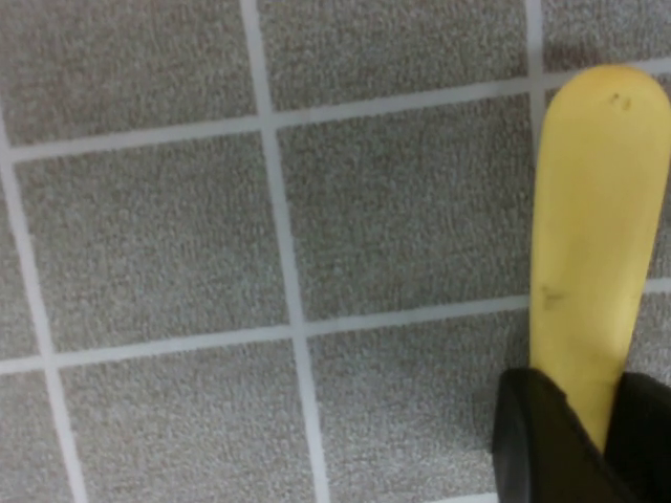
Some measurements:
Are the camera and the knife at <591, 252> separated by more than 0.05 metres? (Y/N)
Y

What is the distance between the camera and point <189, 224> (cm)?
Approximately 12.5 centimetres

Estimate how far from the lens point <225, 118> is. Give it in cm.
Approximately 12.1 centimetres

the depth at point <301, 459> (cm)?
Approximately 13.4 centimetres

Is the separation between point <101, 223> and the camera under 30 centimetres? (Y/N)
Y

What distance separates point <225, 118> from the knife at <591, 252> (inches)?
Approximately 2.8 inches

